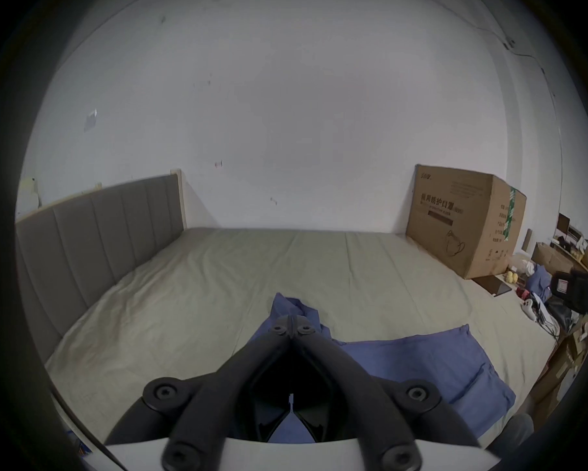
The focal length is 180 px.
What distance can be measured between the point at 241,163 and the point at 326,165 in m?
0.49

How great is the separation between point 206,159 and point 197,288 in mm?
793

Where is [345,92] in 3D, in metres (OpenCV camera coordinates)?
(0.305, -0.838, 0.845)

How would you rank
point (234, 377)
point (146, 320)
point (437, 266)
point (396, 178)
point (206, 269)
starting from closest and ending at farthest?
point (234, 377)
point (146, 320)
point (206, 269)
point (437, 266)
point (396, 178)

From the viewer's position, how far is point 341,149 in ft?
3.21

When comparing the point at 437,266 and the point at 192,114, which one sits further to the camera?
the point at 192,114

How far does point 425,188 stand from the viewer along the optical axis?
0.94 metres

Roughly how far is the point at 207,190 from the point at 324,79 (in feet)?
3.20

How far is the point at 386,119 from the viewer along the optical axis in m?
0.90

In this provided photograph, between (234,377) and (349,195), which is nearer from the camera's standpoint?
(234,377)

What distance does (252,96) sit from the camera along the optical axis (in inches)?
33.26

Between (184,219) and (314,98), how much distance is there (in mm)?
1093

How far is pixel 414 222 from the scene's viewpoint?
1.07m

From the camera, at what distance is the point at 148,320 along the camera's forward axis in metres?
0.36

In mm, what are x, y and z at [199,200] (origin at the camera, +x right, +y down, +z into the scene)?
(-595, -222, 1051)

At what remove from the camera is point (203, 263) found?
676mm

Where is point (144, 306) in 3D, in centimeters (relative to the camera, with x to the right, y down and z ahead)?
(-44.7, 21.2, 40.6)

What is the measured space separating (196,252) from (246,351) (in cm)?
81.9

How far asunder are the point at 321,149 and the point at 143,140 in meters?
1.21

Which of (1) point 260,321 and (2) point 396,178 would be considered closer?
(1) point 260,321

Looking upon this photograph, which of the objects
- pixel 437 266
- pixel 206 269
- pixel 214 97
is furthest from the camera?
pixel 214 97

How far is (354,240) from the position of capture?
98.3 centimetres

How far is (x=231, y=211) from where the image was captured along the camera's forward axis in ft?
3.57
